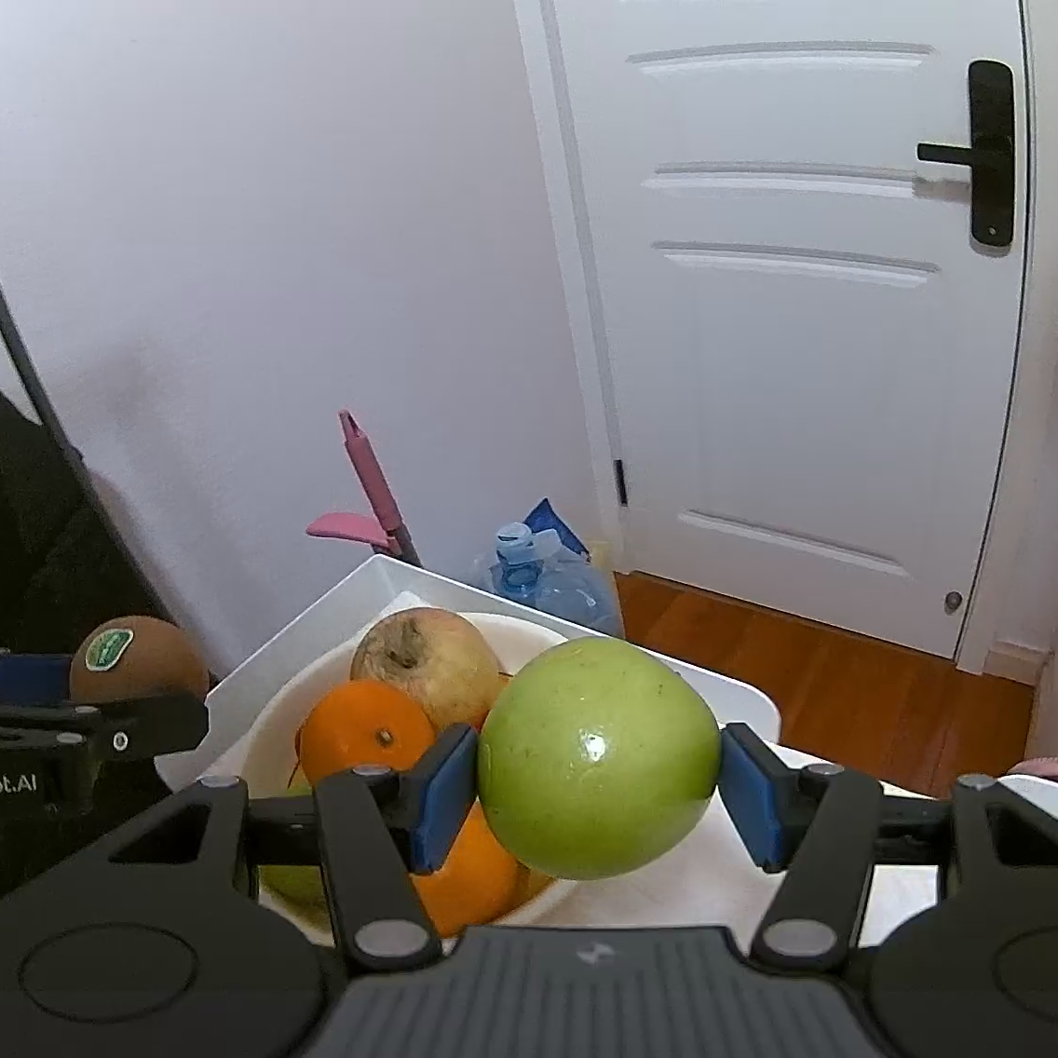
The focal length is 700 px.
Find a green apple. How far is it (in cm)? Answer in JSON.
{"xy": [596, 766], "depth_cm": 11.7}
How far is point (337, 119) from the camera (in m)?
0.756
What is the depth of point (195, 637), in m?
0.807
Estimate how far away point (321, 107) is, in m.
0.727
